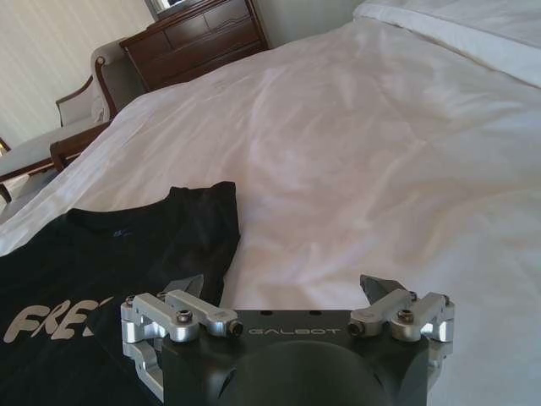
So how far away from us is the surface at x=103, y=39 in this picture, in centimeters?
314.8 cm
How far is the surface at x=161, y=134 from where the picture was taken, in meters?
0.862 m
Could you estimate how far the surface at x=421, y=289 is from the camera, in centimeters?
25.0 cm
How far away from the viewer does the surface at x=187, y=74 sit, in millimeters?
2832 mm
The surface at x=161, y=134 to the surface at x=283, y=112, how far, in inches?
14.6 in
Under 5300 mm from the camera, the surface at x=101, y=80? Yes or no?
yes
